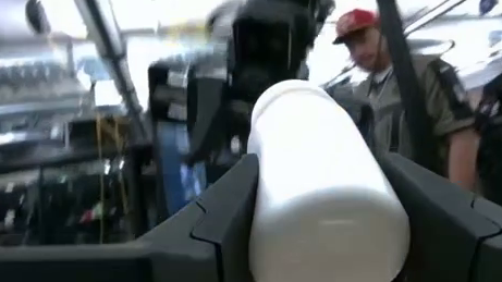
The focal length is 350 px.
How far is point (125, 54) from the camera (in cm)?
311.9
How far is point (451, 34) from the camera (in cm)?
445.0
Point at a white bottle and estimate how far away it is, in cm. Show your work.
Pixel: (330, 224)
Endpoints: (258, 189), (390, 187)
Size in pixels = √((390 − 258)² + (189 − 187)²) = 132 px
Real size ≈ 3.1 cm
Distance = focal length × real size / size in pixels = 350 × 3.1 / 132 = 8.2 cm
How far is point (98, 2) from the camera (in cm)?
210.8
